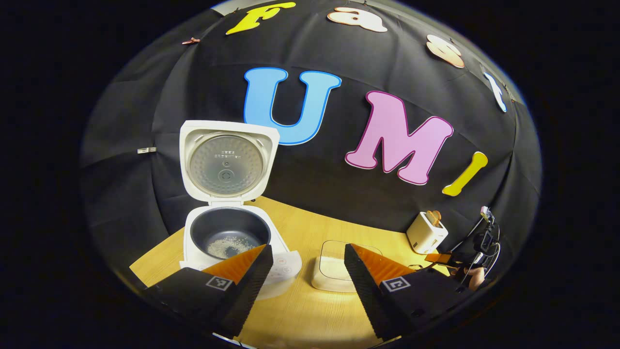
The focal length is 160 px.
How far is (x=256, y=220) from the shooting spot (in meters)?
0.397

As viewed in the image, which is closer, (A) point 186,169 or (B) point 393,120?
(A) point 186,169

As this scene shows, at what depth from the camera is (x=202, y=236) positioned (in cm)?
32.2

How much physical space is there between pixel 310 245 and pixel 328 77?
0.660 metres

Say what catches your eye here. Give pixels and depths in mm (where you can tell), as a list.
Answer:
- rice cooker [228, 228]: 412 mm
- toaster [426, 232]: 502 mm
- worktop [310, 315]

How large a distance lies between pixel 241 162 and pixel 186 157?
0.146 m

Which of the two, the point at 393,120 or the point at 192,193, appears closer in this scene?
the point at 192,193

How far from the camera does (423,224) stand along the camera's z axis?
546 millimetres

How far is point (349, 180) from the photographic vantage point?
1.866 feet

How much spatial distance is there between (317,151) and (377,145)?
204 mm

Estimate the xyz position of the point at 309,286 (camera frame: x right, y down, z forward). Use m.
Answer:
(-0.001, 0.358, 0.353)

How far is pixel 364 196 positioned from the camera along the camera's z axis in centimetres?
59.9

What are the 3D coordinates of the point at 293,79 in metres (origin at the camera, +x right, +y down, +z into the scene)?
(-0.052, -0.358, 0.399)

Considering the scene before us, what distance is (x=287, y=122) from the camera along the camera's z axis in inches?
19.02

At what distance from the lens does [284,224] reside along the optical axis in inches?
24.40

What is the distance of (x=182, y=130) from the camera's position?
229 millimetres

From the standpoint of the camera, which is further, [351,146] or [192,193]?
[351,146]

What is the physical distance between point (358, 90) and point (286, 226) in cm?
62.4
